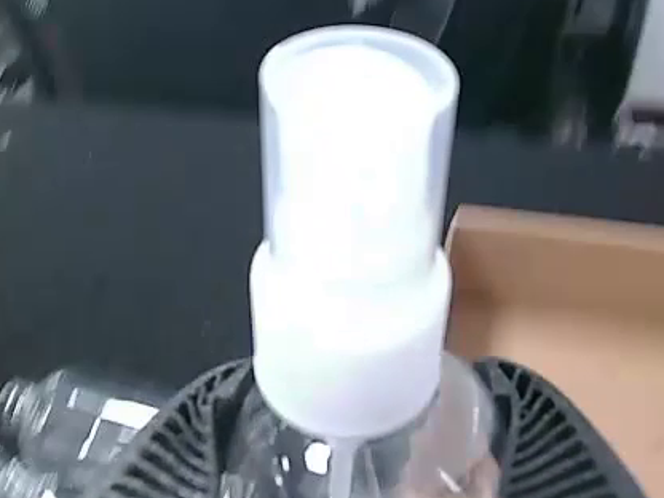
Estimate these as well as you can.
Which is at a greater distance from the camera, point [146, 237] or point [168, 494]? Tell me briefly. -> The farther one is point [146, 237].
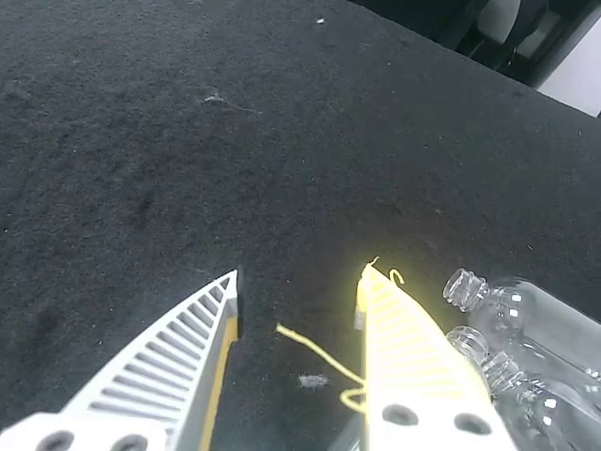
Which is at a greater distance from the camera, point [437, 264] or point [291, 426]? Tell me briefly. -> The farther one is point [437, 264].
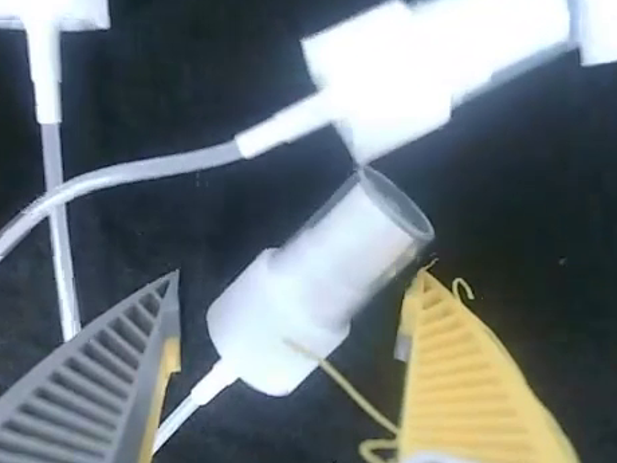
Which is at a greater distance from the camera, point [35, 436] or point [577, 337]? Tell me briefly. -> The farther one is point [577, 337].
